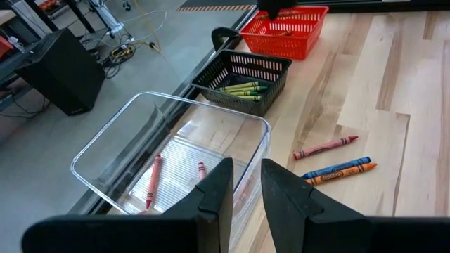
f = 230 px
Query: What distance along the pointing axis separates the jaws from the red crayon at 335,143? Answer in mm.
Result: Approx. 195 mm
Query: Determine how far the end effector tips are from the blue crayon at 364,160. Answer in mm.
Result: Approx. 246 mm
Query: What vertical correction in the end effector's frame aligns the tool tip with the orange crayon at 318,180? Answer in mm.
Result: 107 mm down
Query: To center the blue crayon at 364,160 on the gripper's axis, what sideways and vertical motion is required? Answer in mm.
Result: 166 mm right and 82 mm down
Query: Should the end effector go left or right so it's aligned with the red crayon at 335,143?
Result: Right
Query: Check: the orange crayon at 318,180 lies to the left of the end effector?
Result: No
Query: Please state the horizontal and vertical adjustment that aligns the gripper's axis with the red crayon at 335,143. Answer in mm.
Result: 140 mm right and 73 mm down
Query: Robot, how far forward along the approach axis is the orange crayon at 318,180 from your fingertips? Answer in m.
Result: Approx. 0.156 m
